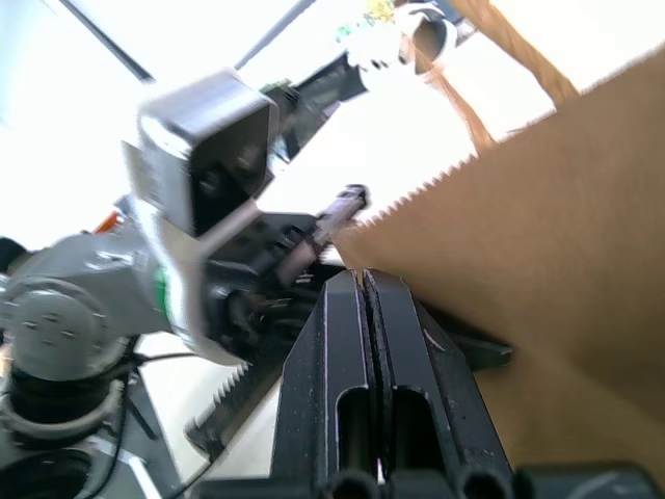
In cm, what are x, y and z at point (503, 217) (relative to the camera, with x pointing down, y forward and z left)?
(-0.7, 8.0, -3.4)

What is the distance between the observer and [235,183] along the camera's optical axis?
0.140 meters

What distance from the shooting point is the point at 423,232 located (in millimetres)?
88

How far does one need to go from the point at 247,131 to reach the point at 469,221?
7.4cm

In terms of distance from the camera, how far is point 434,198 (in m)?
0.085

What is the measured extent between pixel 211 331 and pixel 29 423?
0.530 ft

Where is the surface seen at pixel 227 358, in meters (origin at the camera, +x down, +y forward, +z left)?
(0.041, 0.156, 0.038)

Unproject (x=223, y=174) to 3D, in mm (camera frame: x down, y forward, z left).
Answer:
(-24, 128, 33)

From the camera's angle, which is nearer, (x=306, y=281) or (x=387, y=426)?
(x=387, y=426)

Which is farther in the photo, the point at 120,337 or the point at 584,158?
the point at 120,337

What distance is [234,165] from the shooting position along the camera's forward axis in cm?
13.2

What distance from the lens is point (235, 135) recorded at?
0.121m

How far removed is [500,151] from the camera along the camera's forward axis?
0.251 ft

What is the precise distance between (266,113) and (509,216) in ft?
0.268

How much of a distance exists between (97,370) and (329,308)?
0.199 meters

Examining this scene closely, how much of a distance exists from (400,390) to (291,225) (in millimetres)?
94

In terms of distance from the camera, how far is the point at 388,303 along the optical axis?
76 millimetres

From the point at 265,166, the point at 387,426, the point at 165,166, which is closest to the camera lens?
the point at 387,426

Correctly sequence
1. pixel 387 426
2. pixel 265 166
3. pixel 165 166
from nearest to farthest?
pixel 387 426 → pixel 165 166 → pixel 265 166

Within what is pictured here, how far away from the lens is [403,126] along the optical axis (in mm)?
496

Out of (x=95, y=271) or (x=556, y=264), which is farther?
(x=95, y=271)

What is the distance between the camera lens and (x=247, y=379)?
136mm

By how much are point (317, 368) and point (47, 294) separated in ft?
0.573
